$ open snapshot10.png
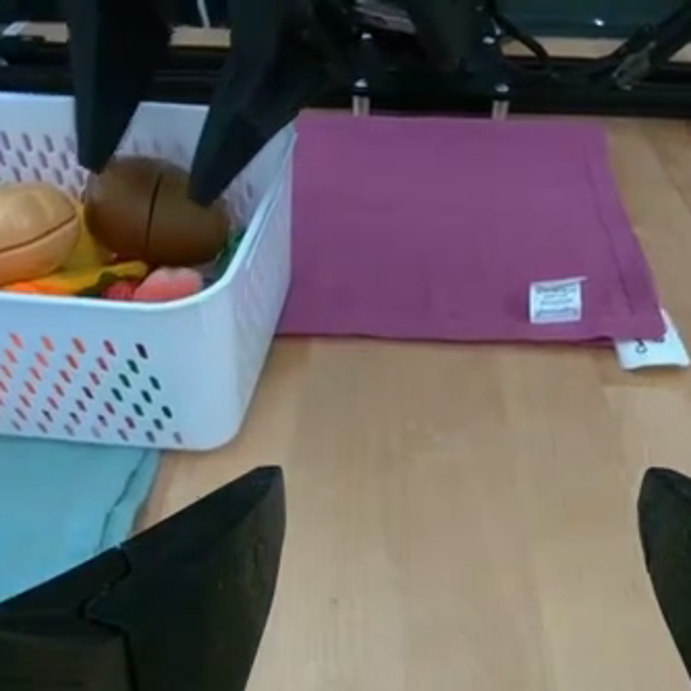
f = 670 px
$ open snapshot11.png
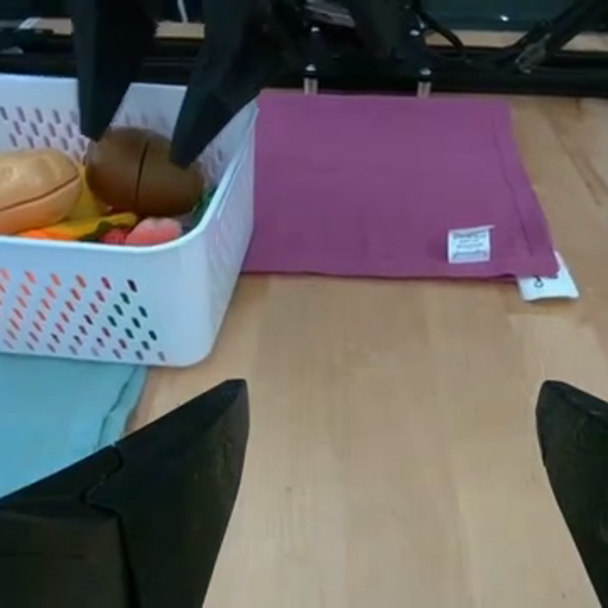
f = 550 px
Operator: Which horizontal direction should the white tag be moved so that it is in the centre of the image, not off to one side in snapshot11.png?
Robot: left
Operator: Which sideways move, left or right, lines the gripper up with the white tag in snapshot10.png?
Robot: right
